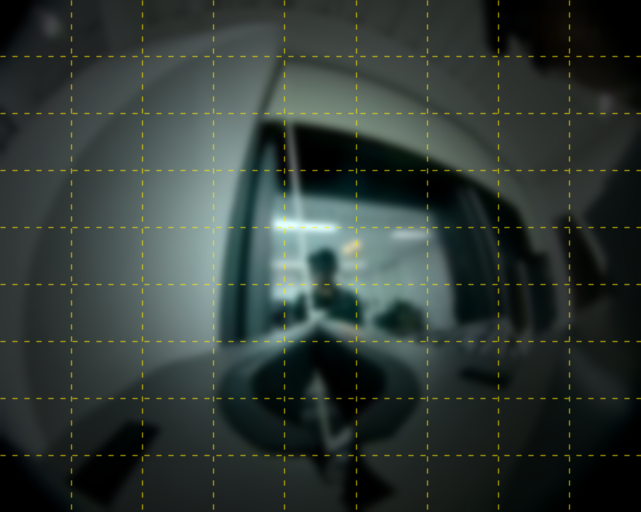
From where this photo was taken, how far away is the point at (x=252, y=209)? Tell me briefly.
The camera is separated from the point at (x=252, y=209) by 31.6cm.

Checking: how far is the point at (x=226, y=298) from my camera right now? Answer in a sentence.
By my estimate, the point at (x=226, y=298) is 22.8cm from the camera.

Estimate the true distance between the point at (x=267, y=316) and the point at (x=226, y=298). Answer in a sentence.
The real-world distance between the point at (x=267, y=316) and the point at (x=226, y=298) is approximately 8.1cm.

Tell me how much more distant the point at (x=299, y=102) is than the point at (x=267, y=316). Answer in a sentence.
The depth offset of the point at (x=299, y=102) relative to the point at (x=267, y=316) is 9.6cm.

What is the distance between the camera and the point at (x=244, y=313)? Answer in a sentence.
The camera sees the point at (x=244, y=313) at a depth of 25.6cm.

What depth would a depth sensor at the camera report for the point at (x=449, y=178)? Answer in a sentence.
The z-distance from the camera to the point at (x=449, y=178) is 60.7cm.

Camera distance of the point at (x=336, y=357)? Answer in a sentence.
The z-distance from the camera to the point at (x=336, y=357) is 8.6cm.

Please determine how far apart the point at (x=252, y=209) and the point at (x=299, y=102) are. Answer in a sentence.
The 3D distance between the point at (x=252, y=209) and the point at (x=299, y=102) comes to 37.8cm.

